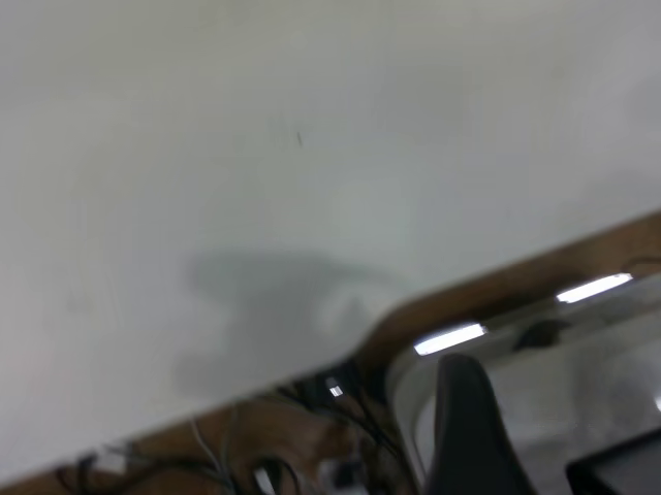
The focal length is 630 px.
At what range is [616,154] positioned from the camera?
1.462 feet

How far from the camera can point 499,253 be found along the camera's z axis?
440 mm

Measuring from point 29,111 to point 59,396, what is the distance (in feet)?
0.62

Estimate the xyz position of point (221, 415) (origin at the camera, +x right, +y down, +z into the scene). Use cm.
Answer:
(-8.4, 11.6, 45.8)

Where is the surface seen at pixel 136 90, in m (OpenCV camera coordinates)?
(-0.133, -0.109, 0.422)

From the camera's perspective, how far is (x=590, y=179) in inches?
17.49

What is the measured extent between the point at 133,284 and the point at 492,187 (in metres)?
0.25

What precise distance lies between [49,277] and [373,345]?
0.22m

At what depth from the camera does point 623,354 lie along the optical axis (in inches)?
17.27

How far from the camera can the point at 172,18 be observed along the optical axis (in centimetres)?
42.3

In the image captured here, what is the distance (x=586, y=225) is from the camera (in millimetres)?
444

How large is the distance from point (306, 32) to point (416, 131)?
100mm

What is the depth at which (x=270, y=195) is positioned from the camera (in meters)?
0.43

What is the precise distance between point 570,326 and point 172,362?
0.905ft

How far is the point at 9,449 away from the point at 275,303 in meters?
0.20

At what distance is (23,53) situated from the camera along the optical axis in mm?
416

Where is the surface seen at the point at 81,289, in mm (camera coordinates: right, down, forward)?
(-169, 23, 420)

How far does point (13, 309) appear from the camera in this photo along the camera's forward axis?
417 mm
